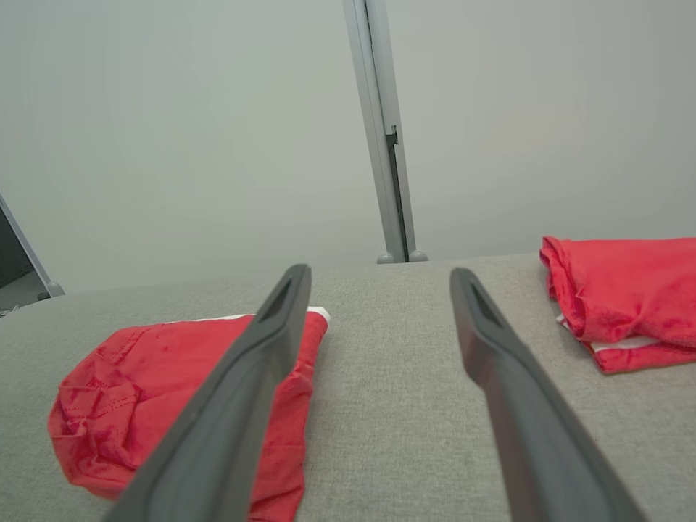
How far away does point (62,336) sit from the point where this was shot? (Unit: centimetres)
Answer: approx. 45.8 centimetres
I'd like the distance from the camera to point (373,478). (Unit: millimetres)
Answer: approx. 203 millimetres
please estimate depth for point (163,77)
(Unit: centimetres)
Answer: approx. 71.5 centimetres
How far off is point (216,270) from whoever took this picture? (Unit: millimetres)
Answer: approx. 908 millimetres
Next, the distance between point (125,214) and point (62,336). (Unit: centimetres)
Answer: approx. 52.1 centimetres
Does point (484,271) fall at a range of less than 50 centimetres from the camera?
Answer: yes
